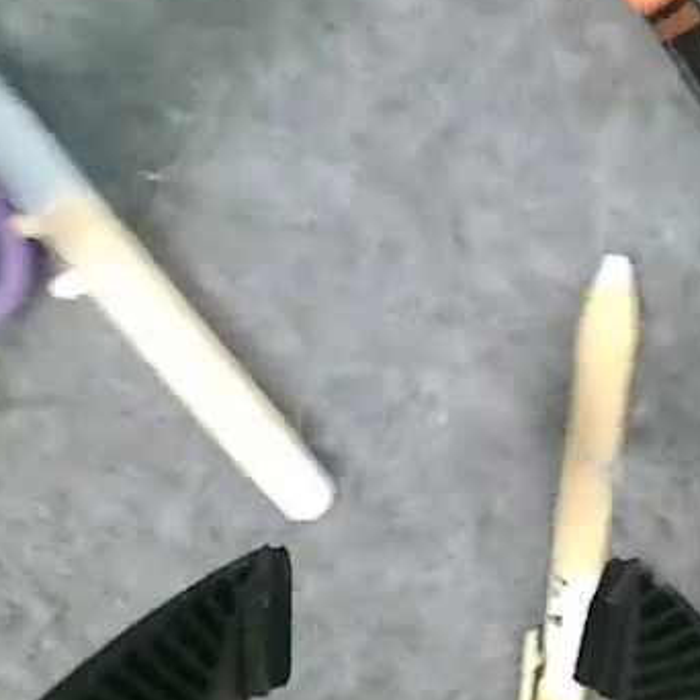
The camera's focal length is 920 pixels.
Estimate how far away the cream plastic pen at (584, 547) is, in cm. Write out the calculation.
True span ≈ 1.3 cm
Opposite edges: (551, 542), (610, 552)
Apparent span = √((610 - 551)² + (552 - 542)²) = 60 px
Depth = focal length · true span / apparent span = 920 · 1.3 / 60 = 19.9 cm
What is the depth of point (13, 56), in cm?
17.2
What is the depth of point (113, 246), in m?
0.176
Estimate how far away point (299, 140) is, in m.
0.180
